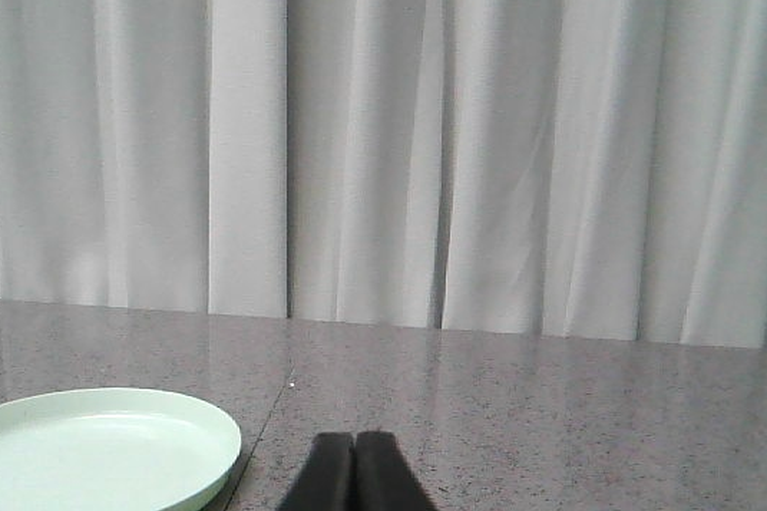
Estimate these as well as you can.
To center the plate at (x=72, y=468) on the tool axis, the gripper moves 6.6 inches left and 7.0 inches down.
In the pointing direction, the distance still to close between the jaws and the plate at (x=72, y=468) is 10.6 inches.
